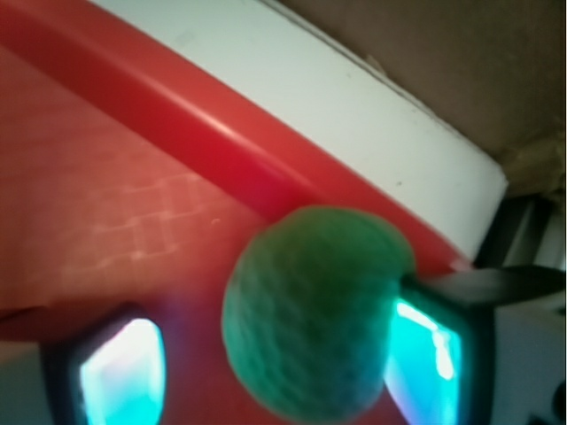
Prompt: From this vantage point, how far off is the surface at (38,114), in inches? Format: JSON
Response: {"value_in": 3.0}

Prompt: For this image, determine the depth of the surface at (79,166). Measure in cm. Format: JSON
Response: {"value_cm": 7.7}

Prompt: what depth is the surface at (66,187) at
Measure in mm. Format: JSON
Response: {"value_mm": 76}

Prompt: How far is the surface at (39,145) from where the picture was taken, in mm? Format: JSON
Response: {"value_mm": 75}

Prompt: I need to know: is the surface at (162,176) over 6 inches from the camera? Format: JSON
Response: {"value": false}

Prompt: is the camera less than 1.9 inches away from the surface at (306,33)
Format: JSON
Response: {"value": false}

